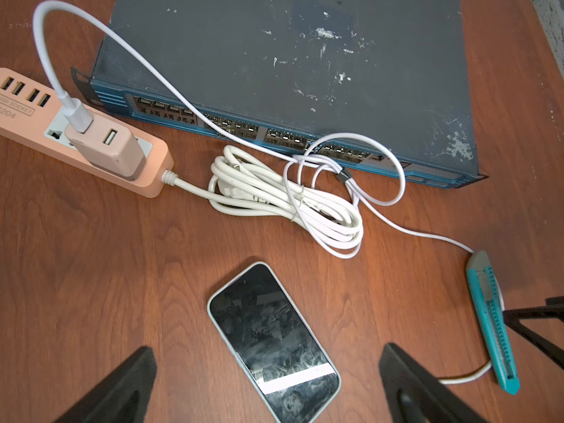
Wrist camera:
Q1. Pixel (316, 203) is it farther from camera than pixel (112, 405)? True or false?
A1. True.

Q2. what depth is pixel (103, 375) at
A2. I'd say 7.7 inches.

Q3. Find the distance between pixel (148, 56) and the camera.
A3. That's 8.7 inches.

Q4. what depth is pixel (279, 155) at
A4. Looks like 10.0 inches.

Q5. Give me the range from the camera to pixel (512, 157).
A5. The depth is 15.5 inches.

Q6. Is pixel (505, 105) more distant from the camera than 8 inches? True or false?
A6. True.

